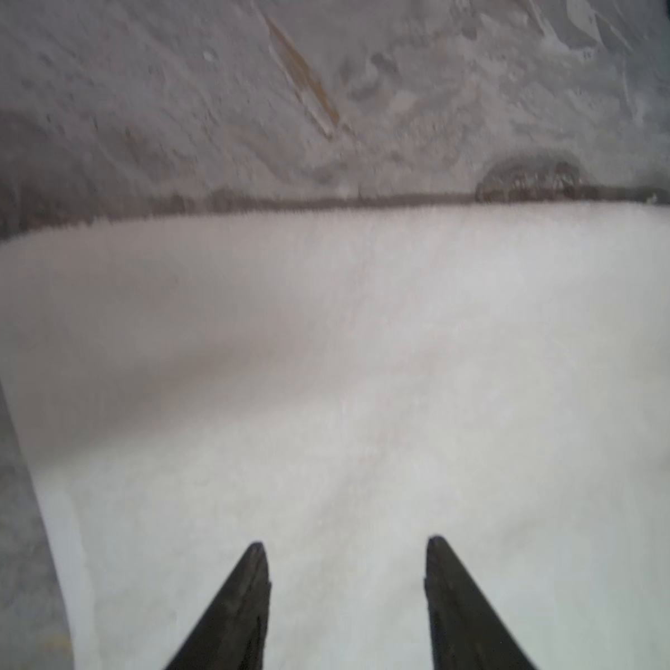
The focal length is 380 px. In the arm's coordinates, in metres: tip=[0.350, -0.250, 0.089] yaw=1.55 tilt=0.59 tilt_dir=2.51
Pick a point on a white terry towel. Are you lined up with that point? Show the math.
White terry towel: at (329, 384)
Where the gripper would land: (281, 471)
Error right in the picture ≈ 0.021 m
Error up in the picture ≈ 0.034 m
Picture right, in the arm's axes = (cos(yaw), sin(yaw)) = (cos(1.55), sin(1.55)) = (0.021, 1.000)
Picture up, in the arm's axes = (-sin(yaw), cos(yaw)) = (-1.000, 0.021)
Move = error right × picture right + error up × picture up = 0.021 × (0.021, 1.000) + 0.034 × (-1.000, 0.021) = (-0.034, 0.022) m
Target = tip + move = (0.350, -0.250) + (-0.034, 0.022) = (0.316, -0.228) m
Length of the move = √((-0.034)² + 0.022²) = 0.040 m
Lined up (within 0.02 m)? 0.040 ≥ 0.02, so no
